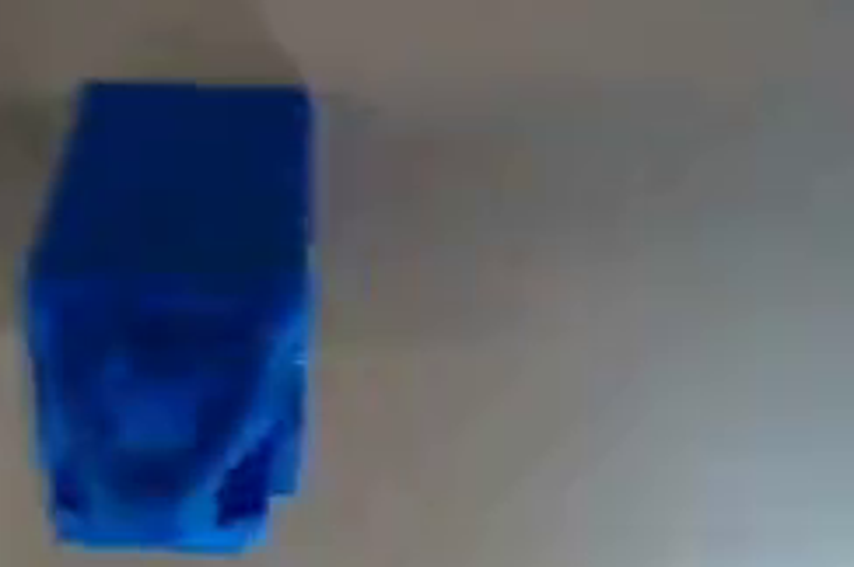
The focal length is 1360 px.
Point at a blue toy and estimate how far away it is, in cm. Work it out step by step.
Position in the image: (169, 278)
Edges: (26, 318), (309, 318)
Span in the image = 309 - 26 = 283 px
Actual span ≈ 4.4 cm
Depth = focal length * actual span / span in the image = 1360 * 4.4 / 283 = 21.1 cm
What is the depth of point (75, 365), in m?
0.208
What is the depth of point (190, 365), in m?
0.206
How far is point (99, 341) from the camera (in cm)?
20.9
